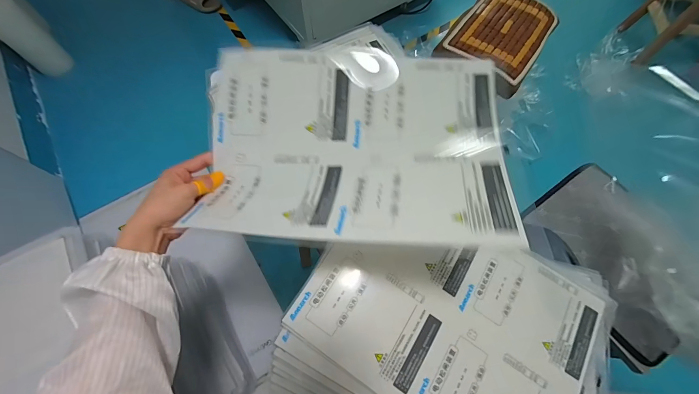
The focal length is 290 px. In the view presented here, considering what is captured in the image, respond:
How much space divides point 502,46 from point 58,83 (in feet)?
6.776

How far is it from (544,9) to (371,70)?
808 millimetres

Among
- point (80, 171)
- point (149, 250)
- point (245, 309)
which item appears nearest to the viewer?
point (149, 250)

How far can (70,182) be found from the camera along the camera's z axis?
1.351 m

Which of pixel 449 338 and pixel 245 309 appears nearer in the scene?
pixel 449 338

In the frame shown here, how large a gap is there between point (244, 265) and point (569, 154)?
1447mm

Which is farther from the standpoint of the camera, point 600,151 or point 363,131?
point 600,151

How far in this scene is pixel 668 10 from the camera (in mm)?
1292

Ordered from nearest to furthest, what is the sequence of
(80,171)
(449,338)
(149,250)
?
(149,250)
(449,338)
(80,171)

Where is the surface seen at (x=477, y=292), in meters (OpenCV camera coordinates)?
(0.182, 0.135, 0.416)

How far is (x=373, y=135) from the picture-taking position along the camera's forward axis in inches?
15.25

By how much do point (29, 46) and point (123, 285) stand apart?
192.7 centimetres

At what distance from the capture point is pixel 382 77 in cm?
40.0

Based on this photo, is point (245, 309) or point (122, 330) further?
point (245, 309)

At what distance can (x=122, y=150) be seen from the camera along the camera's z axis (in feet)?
5.063

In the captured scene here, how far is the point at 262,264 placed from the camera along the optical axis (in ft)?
3.482

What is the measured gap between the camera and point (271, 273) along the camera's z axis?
1.036m

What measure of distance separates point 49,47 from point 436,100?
2074mm

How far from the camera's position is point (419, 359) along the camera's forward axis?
14.87 inches

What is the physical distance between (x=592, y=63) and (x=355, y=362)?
179.9cm

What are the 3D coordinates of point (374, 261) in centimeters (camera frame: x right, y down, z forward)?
(3.5, 9.0, 41.3)

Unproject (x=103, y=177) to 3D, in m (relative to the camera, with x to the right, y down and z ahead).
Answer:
(-1.214, -0.097, 1.454)

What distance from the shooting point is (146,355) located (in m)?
0.290
